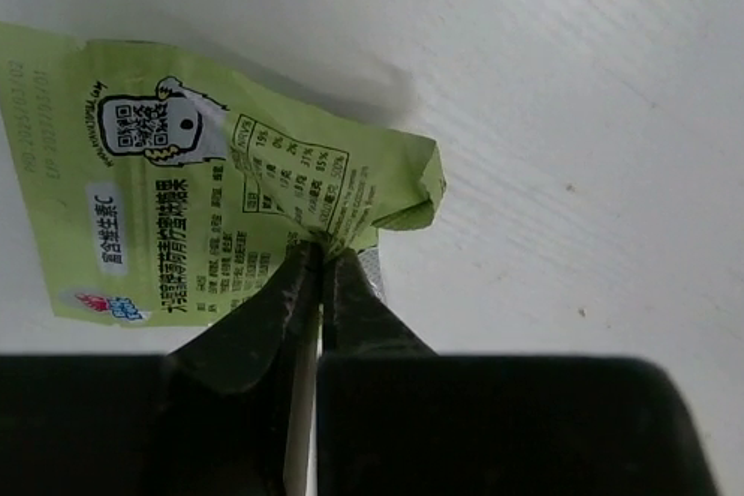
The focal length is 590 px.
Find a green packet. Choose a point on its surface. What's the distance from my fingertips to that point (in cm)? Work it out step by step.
Where the fingertips would meet: pixel (325, 261), depth ~ 14.9 cm
Green packet: pixel (172, 177), depth ~ 13.8 cm
Ahead = object depth - fingertip depth = 13.8 - 14.9 = -1.1 cm
Right of the fingertips ~ -3.5 cm
Down from the fingertips ~ -2.1 cm
Straight-line distance = sqrt(ahead**2 + right**2 + down**2) = sqrt((-1.1)**2 + (-3.5)**2 + (-2.1)**2) = 4.2 cm
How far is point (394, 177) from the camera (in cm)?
13.8
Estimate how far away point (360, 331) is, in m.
0.090
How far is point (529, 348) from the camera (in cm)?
18.8
